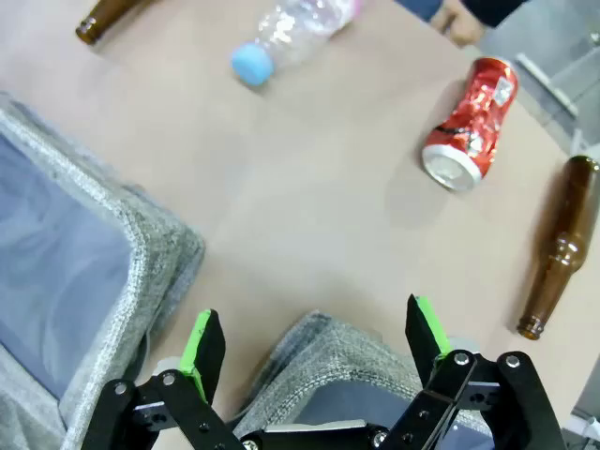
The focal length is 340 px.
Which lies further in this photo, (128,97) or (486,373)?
(128,97)

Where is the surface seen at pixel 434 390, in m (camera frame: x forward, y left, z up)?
(0.082, -0.039, -0.043)

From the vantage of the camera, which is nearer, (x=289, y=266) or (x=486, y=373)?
(x=486, y=373)

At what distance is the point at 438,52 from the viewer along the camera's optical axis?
0.269 meters

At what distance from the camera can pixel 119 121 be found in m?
0.242

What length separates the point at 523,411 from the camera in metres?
0.066

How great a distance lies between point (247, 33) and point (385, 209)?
0.188 metres

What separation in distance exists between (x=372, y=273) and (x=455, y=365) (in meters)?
0.160

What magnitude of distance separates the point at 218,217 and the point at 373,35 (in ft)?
0.691

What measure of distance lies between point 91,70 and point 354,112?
0.236 metres

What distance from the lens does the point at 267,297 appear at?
246 millimetres

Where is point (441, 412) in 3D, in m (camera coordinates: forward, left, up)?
(0.072, -0.036, -0.044)

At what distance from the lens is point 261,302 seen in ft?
0.806

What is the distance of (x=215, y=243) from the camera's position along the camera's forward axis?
0.812ft

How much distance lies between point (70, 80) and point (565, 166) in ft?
1.622

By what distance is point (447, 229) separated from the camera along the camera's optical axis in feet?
0.842

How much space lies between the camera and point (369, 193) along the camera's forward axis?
255mm

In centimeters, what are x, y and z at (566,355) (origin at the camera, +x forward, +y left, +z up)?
(25.3, -27.9, -12.4)

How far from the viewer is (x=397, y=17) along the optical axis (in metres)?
0.271

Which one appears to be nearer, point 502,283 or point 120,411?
point 120,411

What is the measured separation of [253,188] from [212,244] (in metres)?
0.051
